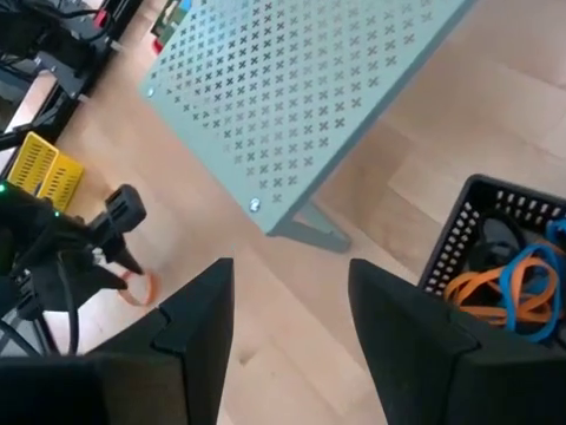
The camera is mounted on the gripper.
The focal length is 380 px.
Along the camera's viewing axis, the spot at pixel 2,215 is 0.323 metres out.
The photo places the spot at pixel 59,223 at a depth of 0.368 metres.
From the viewpoint of this photo, the spot at pixel 135,163 is 0.549 metres away.
The real-world distance between the spot at pixel 135,163 and the spot at pixel 484,198 is approximately 0.451 metres.
Relative to the camera, the spot at pixel 343,306 sits at a depth of 0.363 metres.
As far as I can tell, the spot at pixel 225,39 is 0.315 metres from the camera.
From the lens, the spot at pixel 354,113 is about 0.245 metres away.
